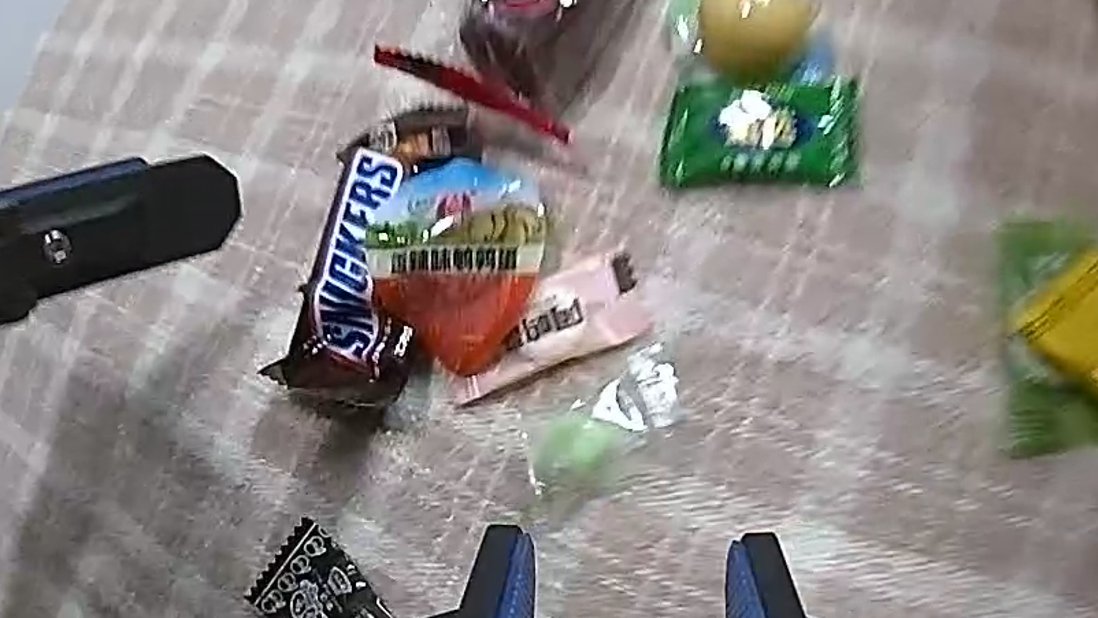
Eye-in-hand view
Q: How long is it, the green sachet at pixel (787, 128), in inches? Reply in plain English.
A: 1.7 in end to end.
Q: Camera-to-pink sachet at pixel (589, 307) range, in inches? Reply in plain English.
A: About 7.4 in.
